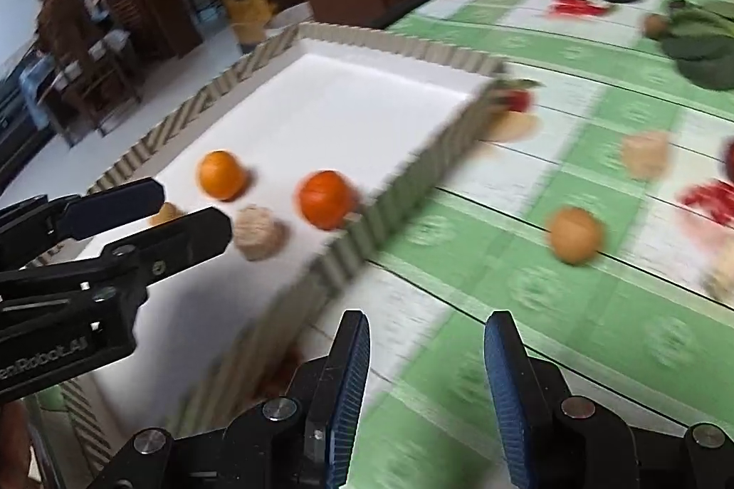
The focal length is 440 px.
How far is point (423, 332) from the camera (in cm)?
19.4
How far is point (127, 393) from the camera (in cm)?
19.5
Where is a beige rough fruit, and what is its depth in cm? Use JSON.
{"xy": [576, 237], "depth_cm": 18.5}
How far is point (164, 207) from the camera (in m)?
0.259
